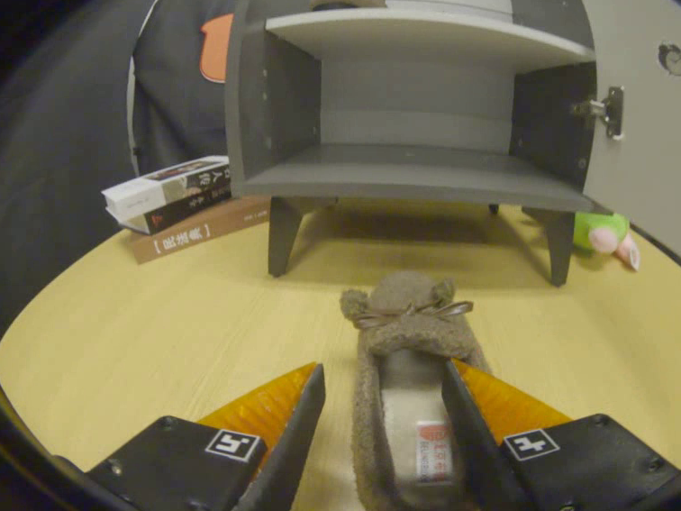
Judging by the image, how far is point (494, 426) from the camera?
0.252ft

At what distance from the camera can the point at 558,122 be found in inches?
10.41

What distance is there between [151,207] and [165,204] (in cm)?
2.3

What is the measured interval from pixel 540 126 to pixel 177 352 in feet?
1.80

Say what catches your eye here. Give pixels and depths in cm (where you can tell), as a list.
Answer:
- brown fuzzy slipper [408,348]
- table [156,331]: 25.5 cm
- grey shoe cabinet [418,177]: 26.7 cm

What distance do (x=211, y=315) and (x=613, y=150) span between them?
1.403ft

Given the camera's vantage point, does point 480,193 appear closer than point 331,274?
Yes

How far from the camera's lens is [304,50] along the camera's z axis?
0.34 meters

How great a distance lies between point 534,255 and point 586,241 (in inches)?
3.71

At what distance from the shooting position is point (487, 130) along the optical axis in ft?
1.43

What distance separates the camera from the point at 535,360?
0.20 m

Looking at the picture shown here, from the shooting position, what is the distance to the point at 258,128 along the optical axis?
10.92 inches

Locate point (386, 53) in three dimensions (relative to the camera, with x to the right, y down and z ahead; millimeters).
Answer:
(58, -366, 357)

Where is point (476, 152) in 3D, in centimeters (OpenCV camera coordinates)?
(21.8, -19.8, 42.4)

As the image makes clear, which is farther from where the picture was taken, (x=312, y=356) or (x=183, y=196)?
(x=183, y=196)

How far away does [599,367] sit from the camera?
170 mm

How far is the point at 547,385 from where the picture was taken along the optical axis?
17.2 cm

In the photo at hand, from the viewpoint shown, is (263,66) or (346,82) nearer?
(263,66)
